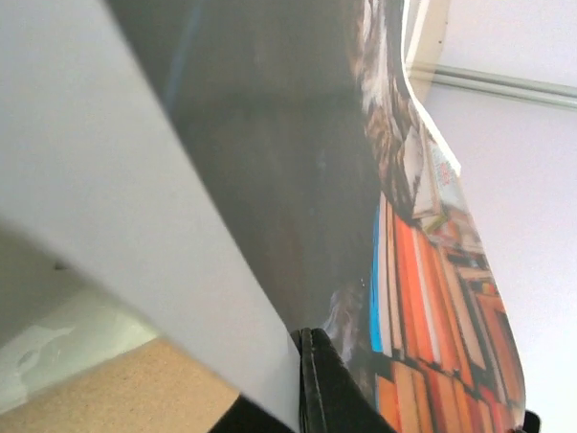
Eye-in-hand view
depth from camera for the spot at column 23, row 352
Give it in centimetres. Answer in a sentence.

Along the camera's viewing axis, the spot at column 23, row 352 is 7.3 cm out.

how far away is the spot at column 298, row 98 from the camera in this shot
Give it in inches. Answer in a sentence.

Relative to the camera, the spot at column 298, row 98 sits at a depth of 6.5 in.

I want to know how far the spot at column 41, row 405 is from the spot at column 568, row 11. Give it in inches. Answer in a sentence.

A straight line from the spot at column 41, row 405 to the spot at column 568, row 11 would be 27.6 in long.

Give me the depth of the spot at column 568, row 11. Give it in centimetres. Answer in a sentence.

The range from the camera to the spot at column 568, row 11 is 51.1 cm.

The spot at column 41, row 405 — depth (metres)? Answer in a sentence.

The spot at column 41, row 405 has a depth from the camera of 0.081 m.

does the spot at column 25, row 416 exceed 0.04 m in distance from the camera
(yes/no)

Yes

